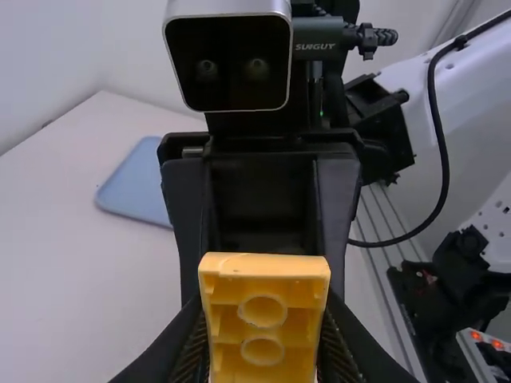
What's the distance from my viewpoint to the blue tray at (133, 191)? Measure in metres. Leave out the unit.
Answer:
0.543
